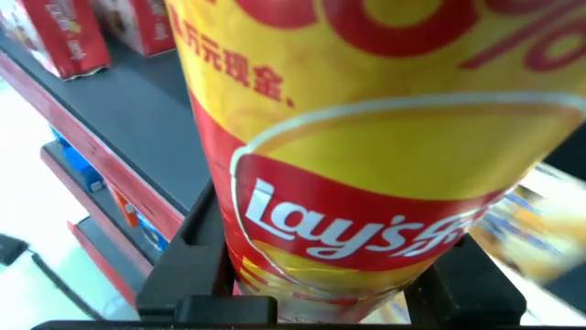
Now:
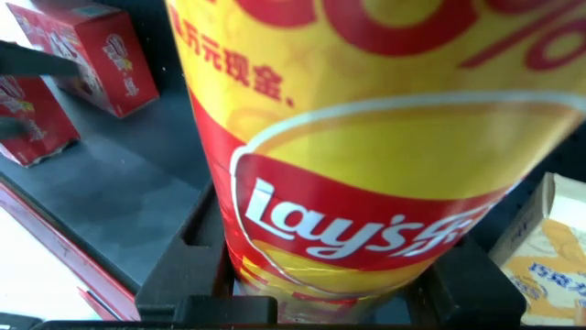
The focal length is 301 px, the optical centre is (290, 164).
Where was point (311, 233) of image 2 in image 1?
on the gripper
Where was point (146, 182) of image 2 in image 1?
[165, 111]
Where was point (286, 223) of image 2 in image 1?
on the gripper
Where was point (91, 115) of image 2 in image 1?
[120, 50]
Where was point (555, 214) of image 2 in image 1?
hidden
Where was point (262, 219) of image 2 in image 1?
on the gripper
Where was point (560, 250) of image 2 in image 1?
hidden
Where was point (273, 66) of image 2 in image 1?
moved
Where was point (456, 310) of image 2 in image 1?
on the gripper
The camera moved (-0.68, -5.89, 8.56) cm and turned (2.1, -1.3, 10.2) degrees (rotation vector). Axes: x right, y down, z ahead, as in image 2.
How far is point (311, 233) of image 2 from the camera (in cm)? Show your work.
Match in image 1: it moves with the camera, so can't triangulate
Depth ≈ 5.5 cm
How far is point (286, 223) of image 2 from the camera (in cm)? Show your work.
Match in image 1: it moves with the camera, so can't triangulate
Depth ≈ 5.5 cm
